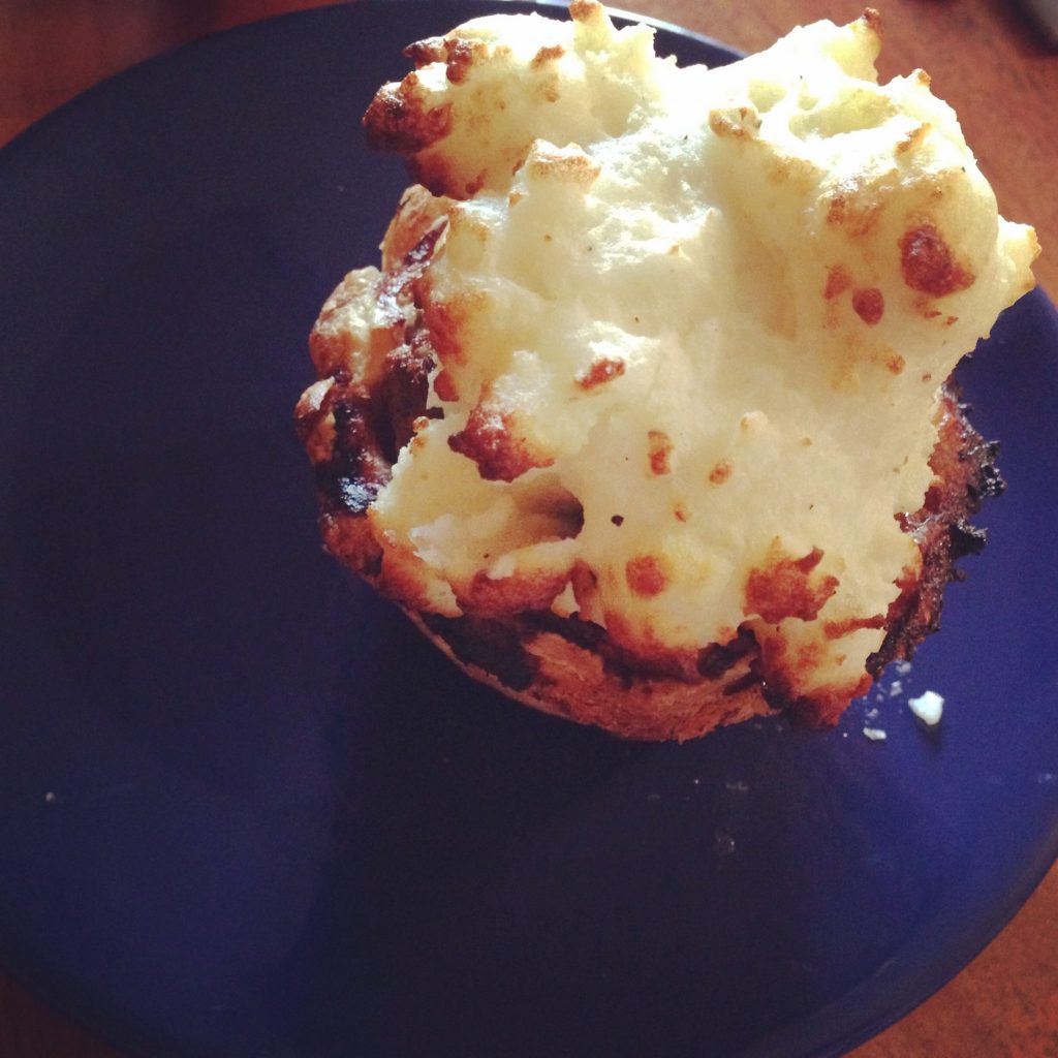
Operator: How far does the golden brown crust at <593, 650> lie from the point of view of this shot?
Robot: 24.1 centimeters
